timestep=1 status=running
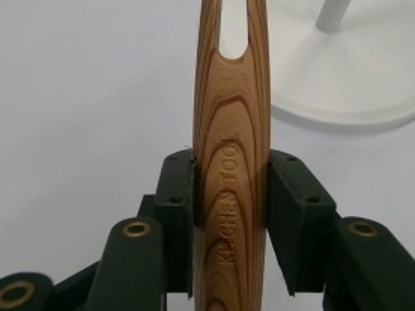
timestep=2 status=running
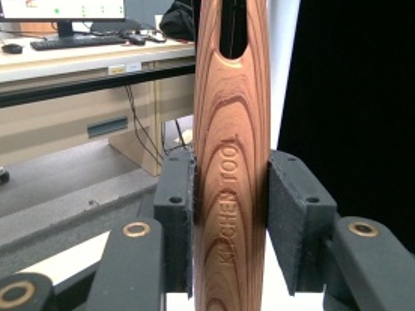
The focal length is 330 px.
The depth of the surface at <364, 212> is 1239 millimetres.
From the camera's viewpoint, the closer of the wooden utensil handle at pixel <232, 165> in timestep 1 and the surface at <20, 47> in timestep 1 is the wooden utensil handle at pixel <232, 165> in timestep 1.
